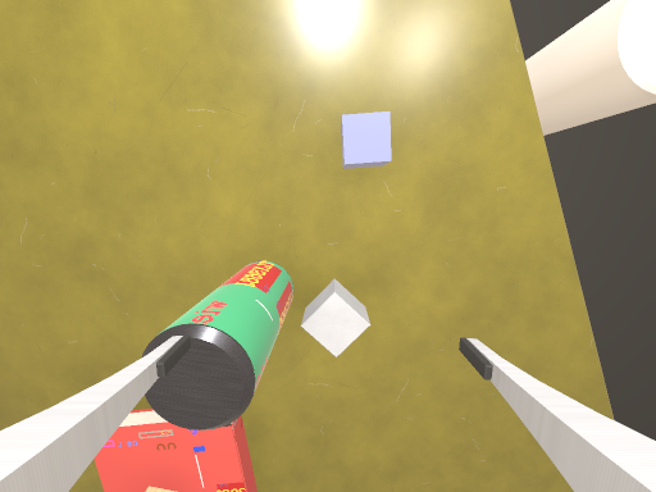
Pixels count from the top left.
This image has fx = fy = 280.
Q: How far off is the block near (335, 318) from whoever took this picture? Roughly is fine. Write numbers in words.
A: twenty-two centimetres
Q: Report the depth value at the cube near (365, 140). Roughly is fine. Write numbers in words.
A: twenty centimetres
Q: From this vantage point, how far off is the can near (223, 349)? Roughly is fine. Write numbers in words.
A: twelve centimetres
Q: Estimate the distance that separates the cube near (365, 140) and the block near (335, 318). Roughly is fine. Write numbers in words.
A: thirteen centimetres
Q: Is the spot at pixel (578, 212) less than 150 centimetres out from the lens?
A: yep
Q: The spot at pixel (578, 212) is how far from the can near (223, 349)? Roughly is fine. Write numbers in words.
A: one hundred thirteen centimetres
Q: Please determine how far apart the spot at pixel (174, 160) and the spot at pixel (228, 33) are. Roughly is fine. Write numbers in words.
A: eleven centimetres
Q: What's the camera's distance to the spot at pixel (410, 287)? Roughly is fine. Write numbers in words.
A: twenty-five centimetres
